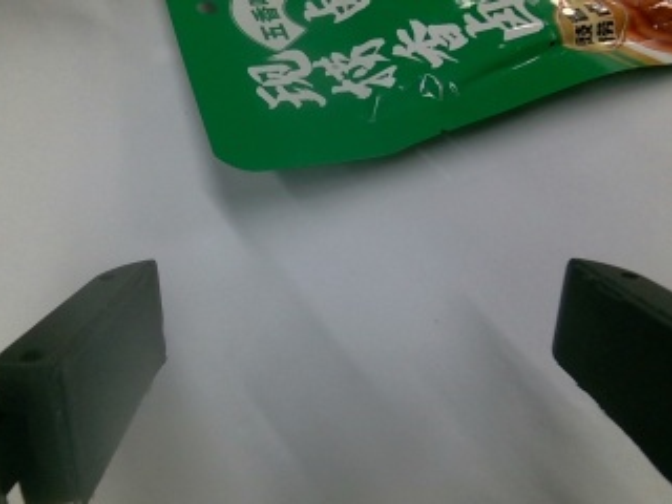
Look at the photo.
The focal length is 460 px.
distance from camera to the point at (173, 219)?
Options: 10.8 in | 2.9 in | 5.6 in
5.6 in
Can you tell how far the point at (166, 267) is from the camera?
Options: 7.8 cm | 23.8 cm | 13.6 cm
13.6 cm
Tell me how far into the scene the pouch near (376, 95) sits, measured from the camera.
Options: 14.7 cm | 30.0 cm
14.7 cm
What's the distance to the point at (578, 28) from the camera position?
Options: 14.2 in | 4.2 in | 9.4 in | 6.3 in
6.3 in
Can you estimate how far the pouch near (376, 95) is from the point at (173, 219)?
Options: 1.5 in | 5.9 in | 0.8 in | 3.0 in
3.0 in
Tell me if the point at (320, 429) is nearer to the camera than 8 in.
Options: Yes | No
Yes
